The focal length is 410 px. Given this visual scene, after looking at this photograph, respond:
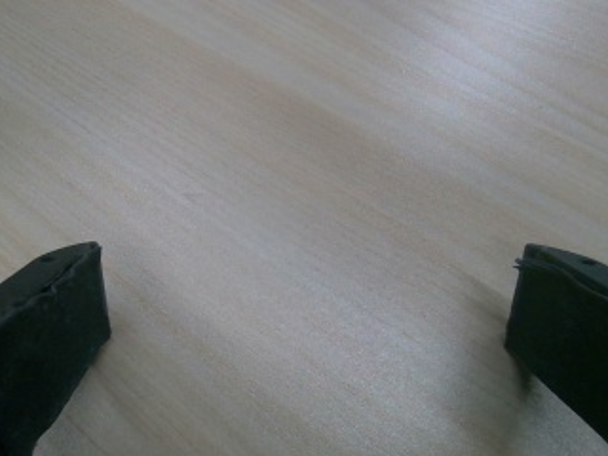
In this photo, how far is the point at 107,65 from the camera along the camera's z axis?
132mm

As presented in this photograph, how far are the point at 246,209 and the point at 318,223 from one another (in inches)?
0.78

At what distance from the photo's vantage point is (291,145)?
0.122 meters

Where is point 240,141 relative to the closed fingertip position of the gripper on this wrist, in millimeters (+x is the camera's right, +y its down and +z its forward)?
(-18, -32, 9)

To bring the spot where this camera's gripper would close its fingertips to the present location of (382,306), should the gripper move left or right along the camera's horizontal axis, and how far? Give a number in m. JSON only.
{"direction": "right", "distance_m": 0.020}

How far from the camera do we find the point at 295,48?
0.463 feet

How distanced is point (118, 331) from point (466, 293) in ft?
0.279

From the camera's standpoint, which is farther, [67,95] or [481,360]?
[67,95]

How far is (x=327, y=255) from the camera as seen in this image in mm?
107

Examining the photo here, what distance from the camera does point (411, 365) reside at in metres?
0.097

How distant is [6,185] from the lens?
4.28 inches

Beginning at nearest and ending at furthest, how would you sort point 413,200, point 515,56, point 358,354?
point 358,354 < point 413,200 < point 515,56

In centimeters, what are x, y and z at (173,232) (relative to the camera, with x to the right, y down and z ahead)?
(-3.4, 0.1, 10.7)

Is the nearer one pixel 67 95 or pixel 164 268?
pixel 164 268

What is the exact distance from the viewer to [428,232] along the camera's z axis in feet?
0.370

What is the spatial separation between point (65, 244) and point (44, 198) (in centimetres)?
1.6

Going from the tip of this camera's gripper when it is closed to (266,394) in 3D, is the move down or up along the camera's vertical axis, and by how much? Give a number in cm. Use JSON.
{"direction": "down", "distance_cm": 3.0}

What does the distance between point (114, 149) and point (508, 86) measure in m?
0.126

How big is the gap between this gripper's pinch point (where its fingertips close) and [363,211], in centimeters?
2.0

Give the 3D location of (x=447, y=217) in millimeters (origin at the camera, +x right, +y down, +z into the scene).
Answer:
(38, -3, 116)

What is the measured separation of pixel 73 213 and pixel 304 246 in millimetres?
63

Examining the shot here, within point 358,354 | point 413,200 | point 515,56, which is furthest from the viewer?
point 515,56

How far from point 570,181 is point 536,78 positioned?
4.0cm

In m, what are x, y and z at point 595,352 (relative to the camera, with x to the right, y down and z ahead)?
(0.045, 0.020, 0.069)

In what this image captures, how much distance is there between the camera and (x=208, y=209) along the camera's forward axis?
0.110 meters

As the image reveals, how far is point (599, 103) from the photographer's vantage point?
0.139m
